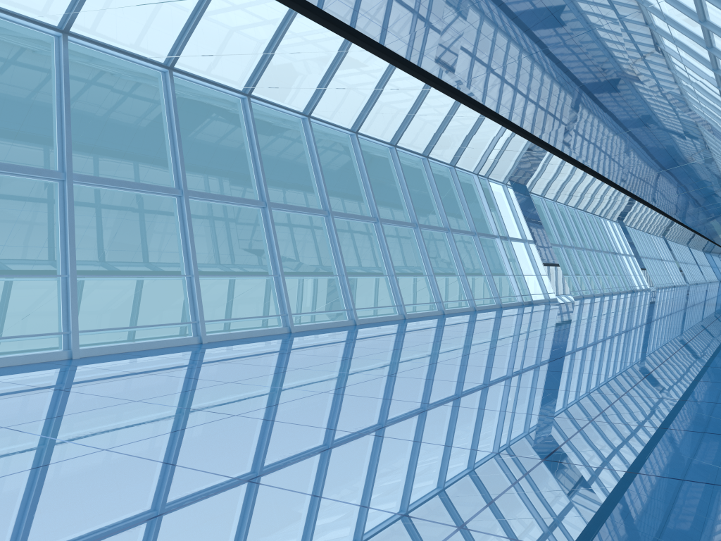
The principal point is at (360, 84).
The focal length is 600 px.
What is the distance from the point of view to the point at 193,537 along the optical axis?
203cm

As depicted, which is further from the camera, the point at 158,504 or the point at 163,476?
the point at 163,476

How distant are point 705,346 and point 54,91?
6080cm

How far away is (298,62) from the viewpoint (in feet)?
28.4

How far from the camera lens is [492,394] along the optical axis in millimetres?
4494

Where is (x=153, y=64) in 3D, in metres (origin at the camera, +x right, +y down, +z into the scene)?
(-3.59, -0.35, 10.36)

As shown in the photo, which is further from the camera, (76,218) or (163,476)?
(76,218)

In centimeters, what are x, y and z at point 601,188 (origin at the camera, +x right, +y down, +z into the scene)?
(806, 347, 1992)

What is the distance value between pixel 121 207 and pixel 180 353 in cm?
5053

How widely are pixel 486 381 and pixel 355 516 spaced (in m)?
3.20

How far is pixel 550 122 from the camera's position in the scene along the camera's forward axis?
11431 millimetres

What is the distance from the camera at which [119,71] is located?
57463 mm

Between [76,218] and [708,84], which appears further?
[76,218]

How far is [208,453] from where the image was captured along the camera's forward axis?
304 cm

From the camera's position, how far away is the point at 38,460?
2.95m

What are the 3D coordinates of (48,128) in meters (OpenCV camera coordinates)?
(-29.78, 4.20, 56.99)

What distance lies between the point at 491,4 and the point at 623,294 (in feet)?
91.7

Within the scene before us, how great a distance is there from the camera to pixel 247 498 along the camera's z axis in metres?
2.39

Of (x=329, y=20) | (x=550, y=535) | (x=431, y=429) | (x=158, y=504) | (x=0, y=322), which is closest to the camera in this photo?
(x=550, y=535)

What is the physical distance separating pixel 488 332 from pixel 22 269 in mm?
56013

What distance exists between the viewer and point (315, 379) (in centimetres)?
529

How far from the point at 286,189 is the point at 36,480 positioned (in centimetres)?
4444

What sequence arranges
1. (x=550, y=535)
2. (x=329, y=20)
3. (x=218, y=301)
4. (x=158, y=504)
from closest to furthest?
(x=550, y=535) → (x=158, y=504) → (x=329, y=20) → (x=218, y=301)
